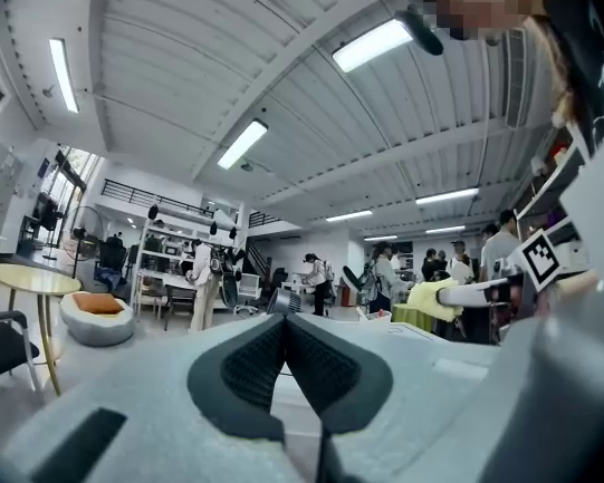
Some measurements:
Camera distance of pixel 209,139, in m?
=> 2.091 m.
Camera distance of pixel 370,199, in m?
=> 4.009 m.
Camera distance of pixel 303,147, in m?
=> 2.446 m.
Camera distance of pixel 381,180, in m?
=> 3.173 m.
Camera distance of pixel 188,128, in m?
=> 1.876 m.
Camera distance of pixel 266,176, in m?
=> 3.308 m.
